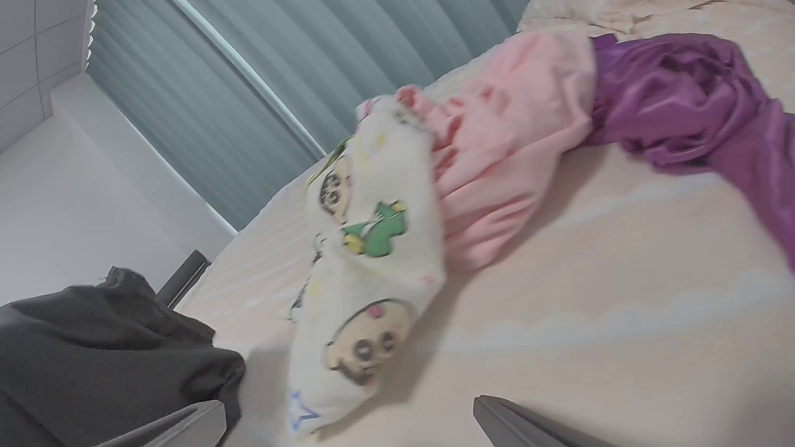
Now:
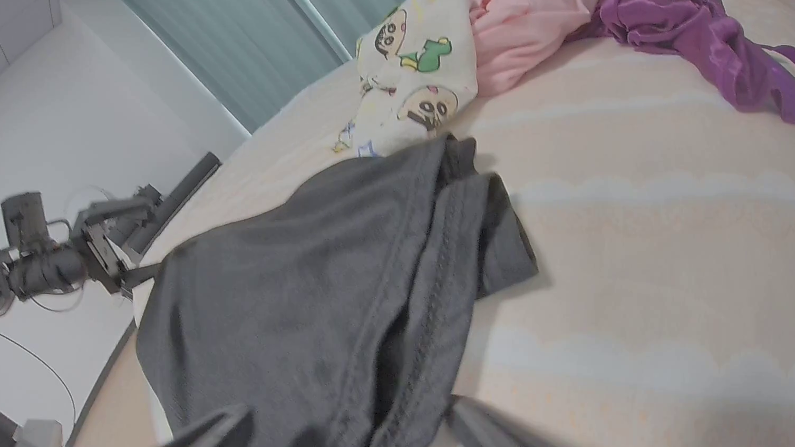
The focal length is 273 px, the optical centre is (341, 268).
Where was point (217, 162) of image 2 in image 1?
[204, 261]
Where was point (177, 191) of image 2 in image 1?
[164, 290]
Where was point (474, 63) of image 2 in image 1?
[440, 238]
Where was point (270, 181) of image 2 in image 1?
[232, 334]
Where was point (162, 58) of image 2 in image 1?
[148, 158]
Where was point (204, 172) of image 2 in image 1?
[191, 272]
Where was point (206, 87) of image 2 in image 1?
[192, 186]
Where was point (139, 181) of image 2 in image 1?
hidden
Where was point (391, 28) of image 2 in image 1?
[336, 180]
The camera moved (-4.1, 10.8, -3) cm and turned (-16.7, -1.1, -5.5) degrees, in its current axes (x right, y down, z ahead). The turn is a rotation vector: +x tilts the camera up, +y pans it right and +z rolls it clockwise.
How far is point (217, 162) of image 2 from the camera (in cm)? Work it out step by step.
In image 1: (204, 261)
Lens distortion: too large to triangulate
Depth by eye ≈ 247.0 cm
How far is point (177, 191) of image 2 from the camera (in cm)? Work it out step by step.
In image 1: (164, 290)
Lens distortion: too large to triangulate
Depth by eye ≈ 225.6 cm
